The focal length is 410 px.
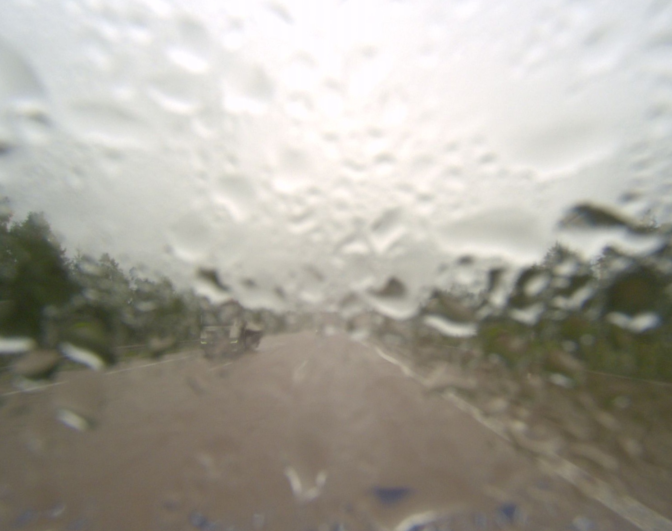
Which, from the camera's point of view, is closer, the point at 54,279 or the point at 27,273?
the point at 27,273

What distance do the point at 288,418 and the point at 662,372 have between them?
5.51m

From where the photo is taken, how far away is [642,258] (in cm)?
7289

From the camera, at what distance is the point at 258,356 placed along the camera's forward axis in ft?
76.3

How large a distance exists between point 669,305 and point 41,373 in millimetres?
74242

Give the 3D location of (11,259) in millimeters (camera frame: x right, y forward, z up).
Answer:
(-29470, 37211, 312)

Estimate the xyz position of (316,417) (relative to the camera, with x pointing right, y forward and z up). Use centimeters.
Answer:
(-36, 704, -276)

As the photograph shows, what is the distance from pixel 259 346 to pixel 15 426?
2280 centimetres

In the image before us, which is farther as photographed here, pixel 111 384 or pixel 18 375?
pixel 18 375

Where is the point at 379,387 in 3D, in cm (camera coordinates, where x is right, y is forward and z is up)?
(112, 1045, -324)

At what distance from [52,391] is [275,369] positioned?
24.1 feet

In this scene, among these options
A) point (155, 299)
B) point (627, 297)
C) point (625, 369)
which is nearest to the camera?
point (625, 369)

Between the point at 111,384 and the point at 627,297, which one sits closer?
the point at 111,384

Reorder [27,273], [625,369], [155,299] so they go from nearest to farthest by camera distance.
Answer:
1. [625,369]
2. [27,273]
3. [155,299]

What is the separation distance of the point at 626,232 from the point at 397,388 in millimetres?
83189

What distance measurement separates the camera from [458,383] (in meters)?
10.5

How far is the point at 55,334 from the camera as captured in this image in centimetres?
3827

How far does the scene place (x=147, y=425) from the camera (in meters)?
6.88

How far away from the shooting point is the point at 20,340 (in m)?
33.7

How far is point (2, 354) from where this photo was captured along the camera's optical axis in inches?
1391

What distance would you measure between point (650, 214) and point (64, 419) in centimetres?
9120

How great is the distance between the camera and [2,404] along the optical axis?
945 centimetres

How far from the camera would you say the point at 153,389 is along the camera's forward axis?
11160mm
